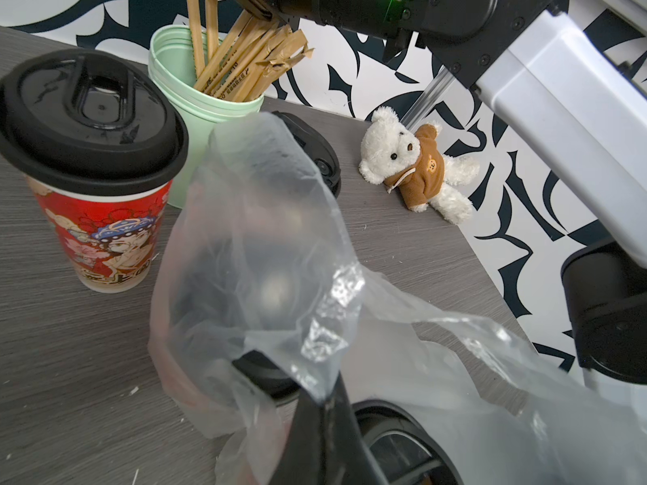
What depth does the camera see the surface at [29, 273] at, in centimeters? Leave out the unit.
23.0
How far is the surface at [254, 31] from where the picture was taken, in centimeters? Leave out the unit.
23.6
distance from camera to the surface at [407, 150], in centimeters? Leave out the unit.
53.9
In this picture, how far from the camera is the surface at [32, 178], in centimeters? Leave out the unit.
13.5
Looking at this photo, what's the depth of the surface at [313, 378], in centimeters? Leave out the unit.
7.7
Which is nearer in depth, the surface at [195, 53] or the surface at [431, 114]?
surface at [195, 53]
